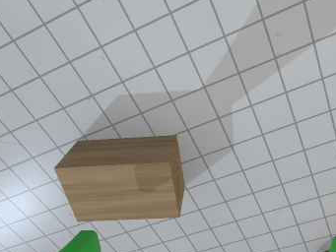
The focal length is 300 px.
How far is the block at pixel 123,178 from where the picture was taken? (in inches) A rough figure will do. 6 inches
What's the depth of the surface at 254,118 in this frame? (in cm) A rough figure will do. 15 centimetres
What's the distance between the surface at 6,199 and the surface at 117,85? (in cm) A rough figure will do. 11 centimetres
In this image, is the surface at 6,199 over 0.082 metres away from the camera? yes
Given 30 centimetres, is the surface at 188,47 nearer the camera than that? yes
